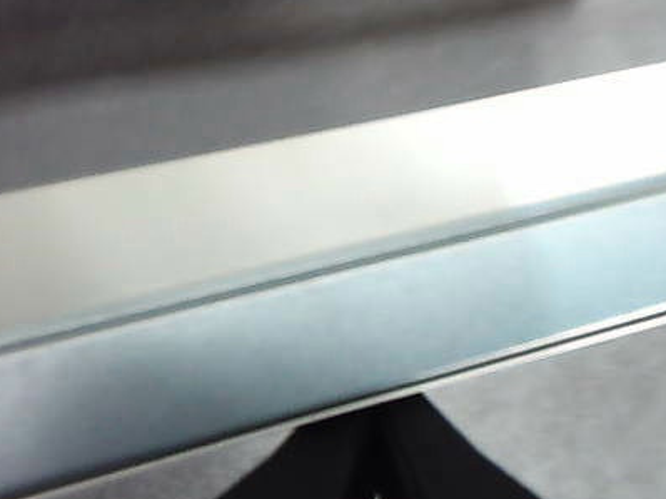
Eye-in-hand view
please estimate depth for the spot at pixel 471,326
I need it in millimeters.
115 mm
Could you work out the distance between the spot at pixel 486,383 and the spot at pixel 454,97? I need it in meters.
0.074 m
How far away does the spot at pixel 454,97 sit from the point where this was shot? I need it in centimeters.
19.0 cm
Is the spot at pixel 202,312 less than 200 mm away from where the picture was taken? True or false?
true
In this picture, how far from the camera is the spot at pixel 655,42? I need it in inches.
7.8 in
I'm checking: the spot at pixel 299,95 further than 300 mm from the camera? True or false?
false
